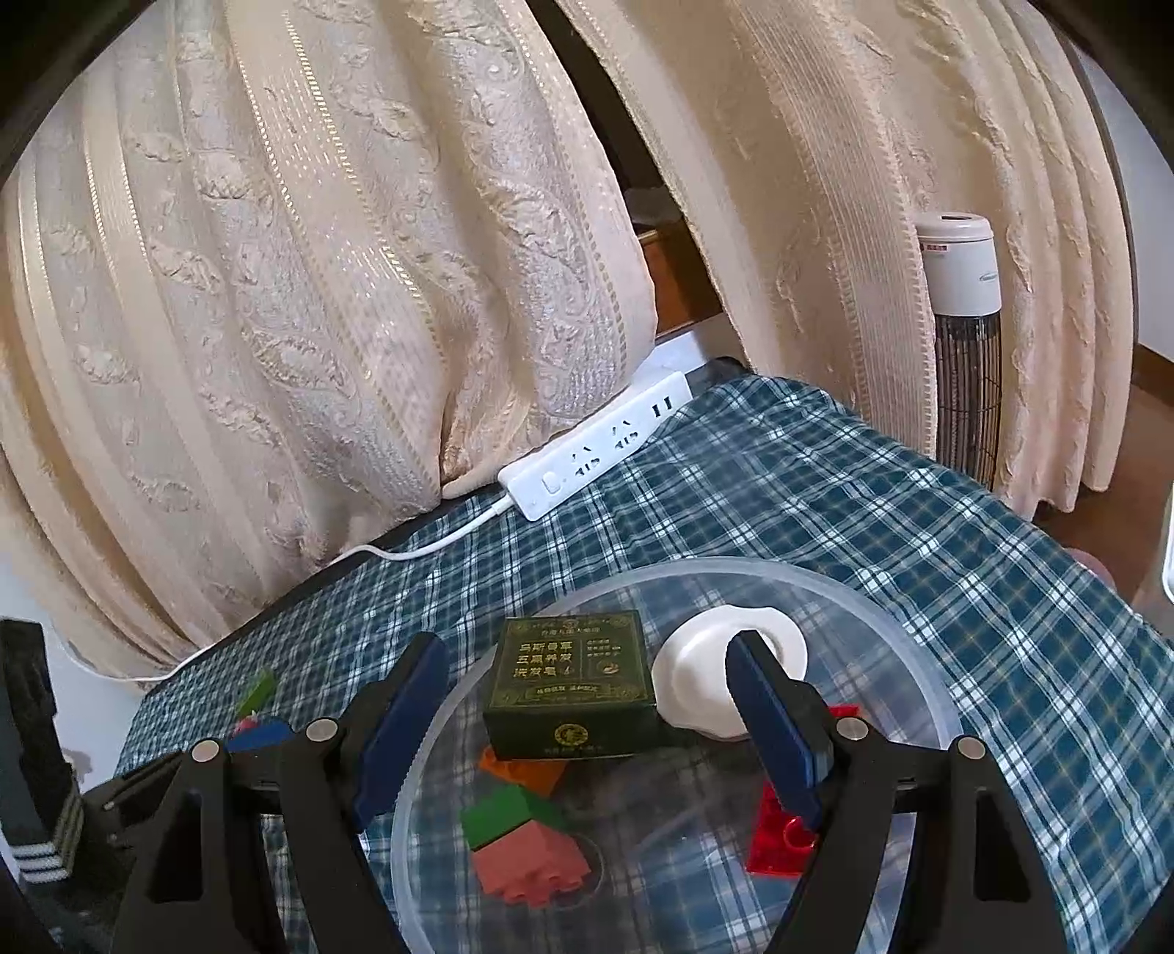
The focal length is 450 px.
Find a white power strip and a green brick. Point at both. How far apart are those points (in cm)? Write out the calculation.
White power strip: at (580, 455), depth ≈ 37.2 cm
Green brick: at (511, 806), depth ≈ 14.6 cm
Offset across the image ≈ 16.3 cm
Depth offset = 37.2 - 14.6 = 22.6 cm
Distance = √(offset across the image² + depth offset²) = √(16.3² + 22.6²) = 27.9 cm
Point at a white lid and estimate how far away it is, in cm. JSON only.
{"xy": [690, 687], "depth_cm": 17.1}
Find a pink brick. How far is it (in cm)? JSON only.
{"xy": [532, 862], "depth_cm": 12.4}
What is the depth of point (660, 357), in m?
0.468
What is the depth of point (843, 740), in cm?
6.7
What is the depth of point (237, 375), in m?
0.349
